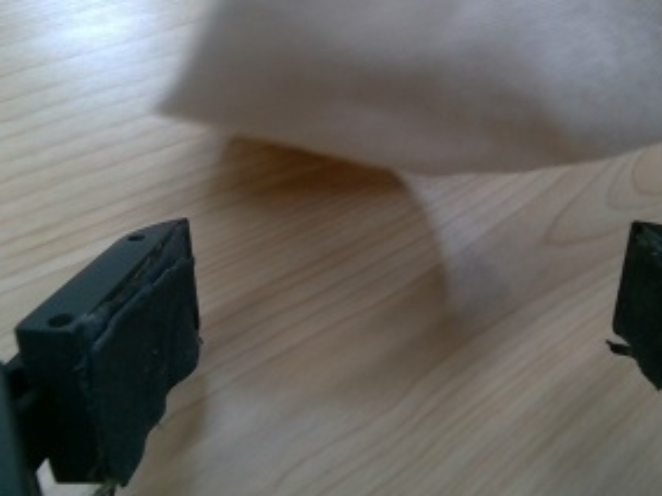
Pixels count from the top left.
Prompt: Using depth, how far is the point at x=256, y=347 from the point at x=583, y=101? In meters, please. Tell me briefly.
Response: The distance is about 0.080 metres.

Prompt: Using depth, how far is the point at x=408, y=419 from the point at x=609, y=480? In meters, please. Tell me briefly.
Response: The distance is about 0.047 metres.

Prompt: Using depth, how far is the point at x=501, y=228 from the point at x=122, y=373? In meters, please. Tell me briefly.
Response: The distance is about 0.109 metres.

